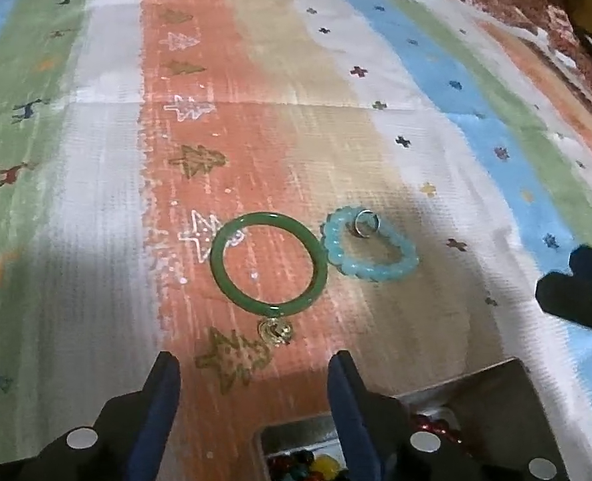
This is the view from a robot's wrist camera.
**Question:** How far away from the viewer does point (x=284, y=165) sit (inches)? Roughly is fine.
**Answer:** 12 in

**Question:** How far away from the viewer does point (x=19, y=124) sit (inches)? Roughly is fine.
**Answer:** 11 in

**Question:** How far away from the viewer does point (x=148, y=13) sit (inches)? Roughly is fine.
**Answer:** 17 in

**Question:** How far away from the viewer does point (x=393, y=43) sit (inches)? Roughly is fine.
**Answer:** 20 in

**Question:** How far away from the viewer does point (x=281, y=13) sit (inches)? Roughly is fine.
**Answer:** 20 in

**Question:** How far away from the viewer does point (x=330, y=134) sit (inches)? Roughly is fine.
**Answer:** 14 in

